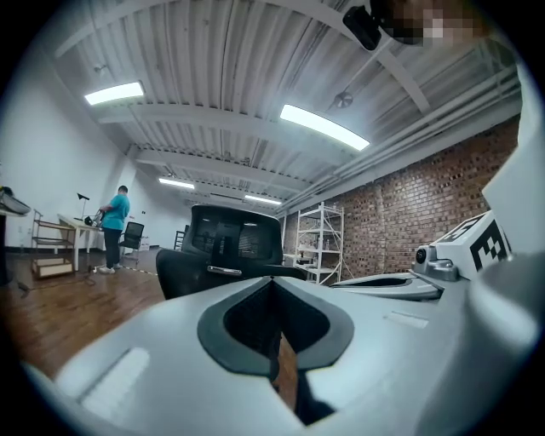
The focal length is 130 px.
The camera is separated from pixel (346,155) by 2.4 meters.
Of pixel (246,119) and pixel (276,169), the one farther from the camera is pixel (276,169).
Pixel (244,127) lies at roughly 1.8 meters from the camera.
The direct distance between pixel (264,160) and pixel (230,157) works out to 0.9 meters.
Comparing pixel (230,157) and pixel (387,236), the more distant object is pixel (230,157).
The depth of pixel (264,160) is 3.1 meters.
